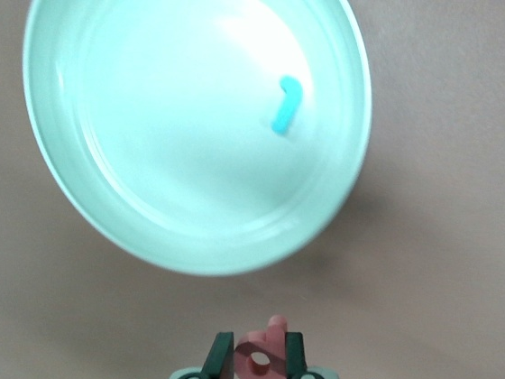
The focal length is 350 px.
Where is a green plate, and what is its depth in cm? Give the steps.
Location: (169, 134)
Opposite edges: (35, 137), (368, 137)
Size in the image = 368 - 35 = 333 px
Real size ~ 19.4 cm
Distance = focal length * real size / size in the image = 350 * 19.4 / 333 = 20.4 cm
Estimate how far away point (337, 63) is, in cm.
18.8
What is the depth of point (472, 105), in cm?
19.8
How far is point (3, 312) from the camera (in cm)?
28.9
